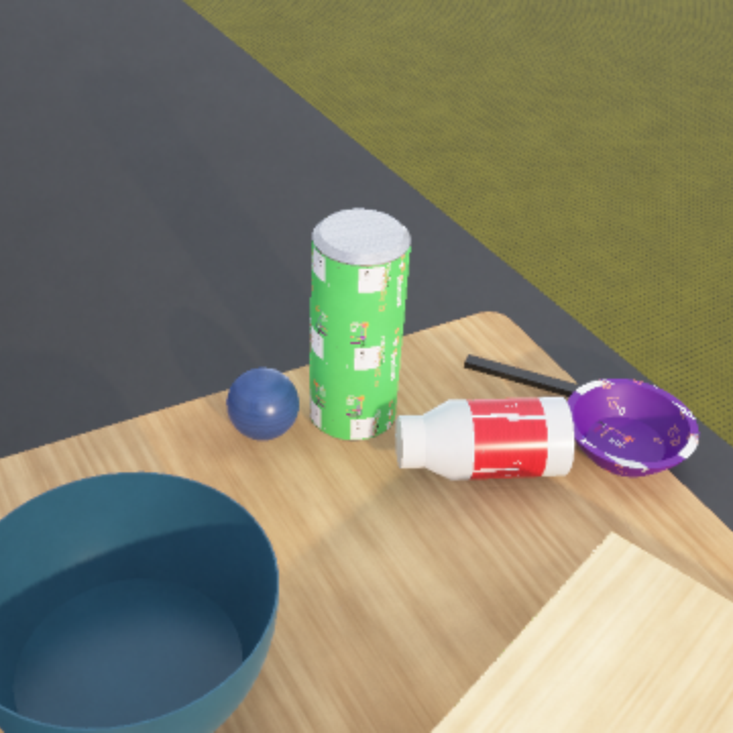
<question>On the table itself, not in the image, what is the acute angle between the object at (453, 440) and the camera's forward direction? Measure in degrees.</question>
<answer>82</answer>
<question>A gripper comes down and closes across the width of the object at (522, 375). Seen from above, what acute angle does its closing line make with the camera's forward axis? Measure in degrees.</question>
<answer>21</answer>
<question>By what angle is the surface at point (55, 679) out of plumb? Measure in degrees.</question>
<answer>90</answer>
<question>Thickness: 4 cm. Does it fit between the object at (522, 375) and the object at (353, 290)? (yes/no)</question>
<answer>yes</answer>
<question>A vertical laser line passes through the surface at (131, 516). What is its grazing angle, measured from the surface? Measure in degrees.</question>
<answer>13</answer>
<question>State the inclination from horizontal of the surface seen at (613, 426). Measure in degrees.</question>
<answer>2</answer>
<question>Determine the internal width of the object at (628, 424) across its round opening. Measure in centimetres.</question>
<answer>7</answer>
